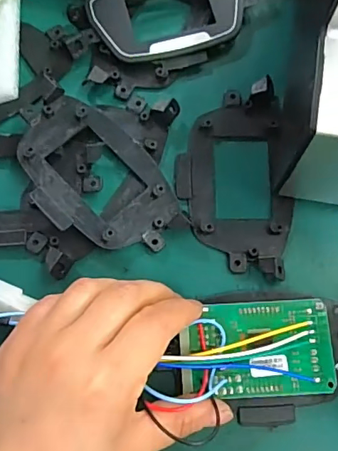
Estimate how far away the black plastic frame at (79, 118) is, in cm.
28.2
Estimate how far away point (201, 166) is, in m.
0.278
